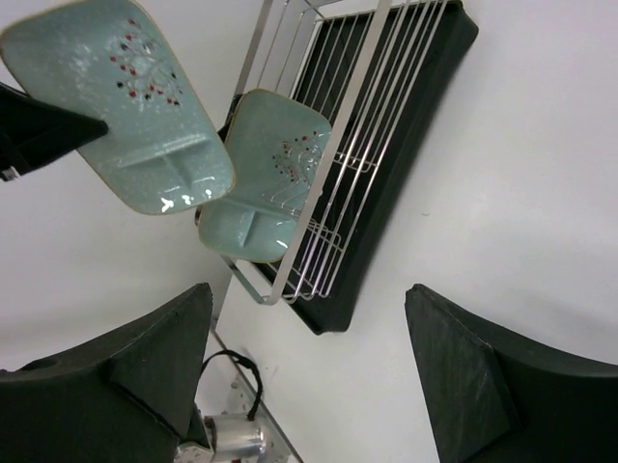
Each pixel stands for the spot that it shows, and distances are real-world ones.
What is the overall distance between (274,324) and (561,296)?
0.437 meters

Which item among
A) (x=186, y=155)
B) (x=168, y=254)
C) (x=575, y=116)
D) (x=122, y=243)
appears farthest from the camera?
(x=168, y=254)

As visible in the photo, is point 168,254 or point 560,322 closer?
point 560,322

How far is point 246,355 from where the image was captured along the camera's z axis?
688mm

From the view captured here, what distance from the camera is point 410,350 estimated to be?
1.366ft

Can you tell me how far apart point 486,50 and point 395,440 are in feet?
1.443

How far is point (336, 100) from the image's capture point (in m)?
0.556

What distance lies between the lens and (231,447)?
0.558 meters

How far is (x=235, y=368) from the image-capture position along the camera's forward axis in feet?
2.305

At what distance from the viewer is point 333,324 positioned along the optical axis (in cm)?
47.8

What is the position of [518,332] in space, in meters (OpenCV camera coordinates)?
(0.179, 0.085, 0.333)

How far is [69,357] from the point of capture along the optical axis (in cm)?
7.9

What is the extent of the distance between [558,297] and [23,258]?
820mm

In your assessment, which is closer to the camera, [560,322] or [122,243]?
[560,322]

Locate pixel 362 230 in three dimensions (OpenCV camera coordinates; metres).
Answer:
(0.055, -0.007, 0.446)

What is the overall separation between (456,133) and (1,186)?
72.0cm

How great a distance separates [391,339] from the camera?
440 millimetres

